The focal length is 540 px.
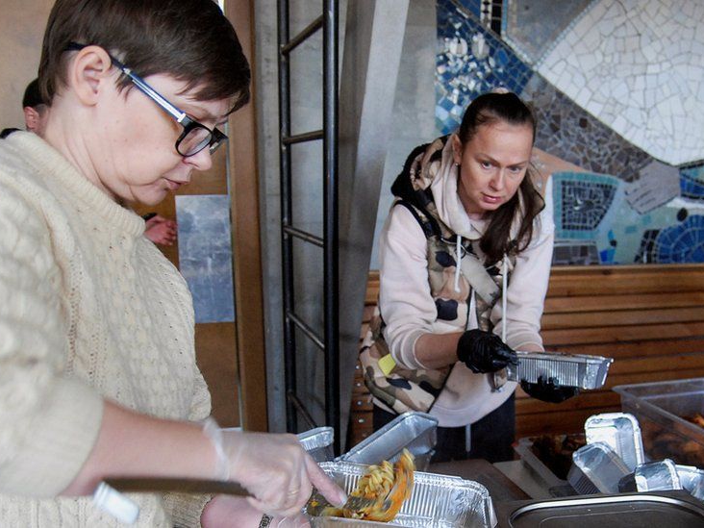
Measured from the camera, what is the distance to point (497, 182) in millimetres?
1672

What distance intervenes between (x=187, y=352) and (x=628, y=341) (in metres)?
3.14

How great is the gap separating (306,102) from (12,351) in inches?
90.8

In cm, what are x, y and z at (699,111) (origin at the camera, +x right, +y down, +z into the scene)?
(199, -88, 326)

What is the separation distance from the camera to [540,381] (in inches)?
54.7

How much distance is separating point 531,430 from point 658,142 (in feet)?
5.95

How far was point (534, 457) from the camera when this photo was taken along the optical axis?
157cm

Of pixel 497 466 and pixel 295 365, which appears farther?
pixel 295 365

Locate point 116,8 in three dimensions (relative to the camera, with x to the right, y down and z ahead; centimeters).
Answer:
(-29, -31, 64)

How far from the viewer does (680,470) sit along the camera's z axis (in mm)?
1220

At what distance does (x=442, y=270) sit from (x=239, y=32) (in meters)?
1.61

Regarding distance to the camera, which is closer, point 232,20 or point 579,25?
point 232,20

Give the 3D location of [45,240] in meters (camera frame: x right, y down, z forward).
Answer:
(-0.33, -0.03, 0.57)

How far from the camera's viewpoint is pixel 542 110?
9.94ft

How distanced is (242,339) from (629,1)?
110 inches

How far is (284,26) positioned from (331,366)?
1.46 metres

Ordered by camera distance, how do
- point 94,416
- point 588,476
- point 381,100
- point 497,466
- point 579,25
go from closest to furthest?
point 94,416 < point 588,476 < point 497,466 < point 381,100 < point 579,25

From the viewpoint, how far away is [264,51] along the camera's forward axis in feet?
8.25

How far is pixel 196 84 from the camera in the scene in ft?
2.25

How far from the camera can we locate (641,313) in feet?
10.9

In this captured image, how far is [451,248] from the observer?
1781mm

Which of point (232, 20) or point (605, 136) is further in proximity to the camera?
point (605, 136)

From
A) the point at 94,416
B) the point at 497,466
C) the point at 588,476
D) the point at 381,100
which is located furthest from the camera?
the point at 381,100
